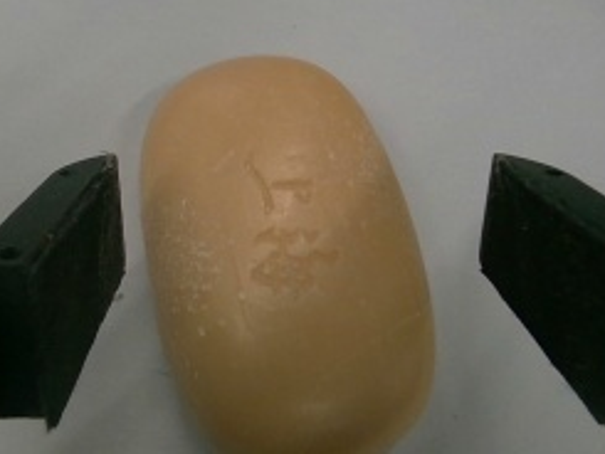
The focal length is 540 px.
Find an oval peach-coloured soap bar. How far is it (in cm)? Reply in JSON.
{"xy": [287, 275], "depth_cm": 10.4}
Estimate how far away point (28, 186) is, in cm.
13.5
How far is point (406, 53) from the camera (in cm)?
15.5
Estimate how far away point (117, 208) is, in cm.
10.5
